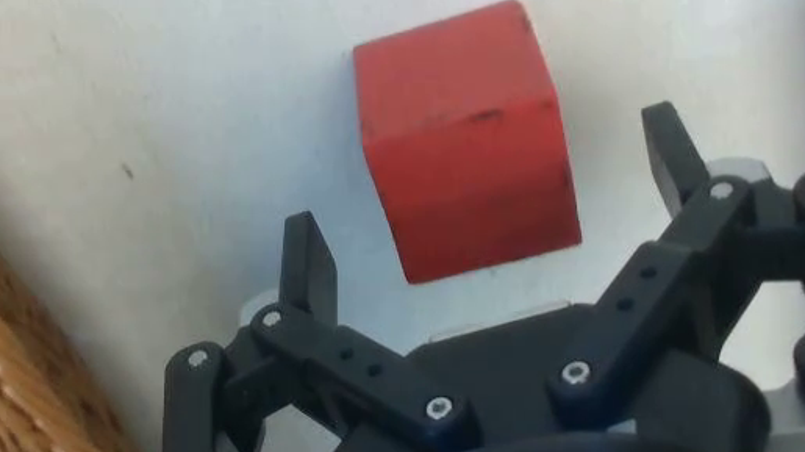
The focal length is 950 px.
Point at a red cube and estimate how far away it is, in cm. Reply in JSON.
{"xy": [461, 130], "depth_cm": 22.6}
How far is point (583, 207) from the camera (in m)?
0.307
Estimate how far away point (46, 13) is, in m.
0.257
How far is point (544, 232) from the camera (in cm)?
24.8
